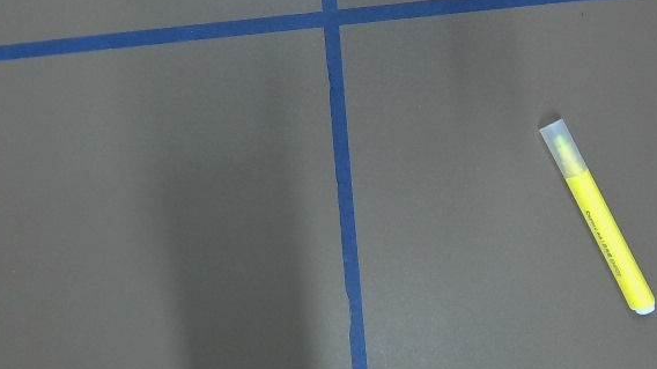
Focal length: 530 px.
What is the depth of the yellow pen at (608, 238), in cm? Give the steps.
Physical size ~ 13.5 cm
Endpoints: (550, 123), (647, 313)
Size in the image = sqrt((647 - 550)**2 + (313 - 123)**2) = 213 px
Distance from the camera = focal length * physical size / size in the image = 530 * 13.5 / 213 = 33.6 cm
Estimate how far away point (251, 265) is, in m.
0.360
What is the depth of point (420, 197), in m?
0.352
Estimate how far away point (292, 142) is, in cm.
35.5
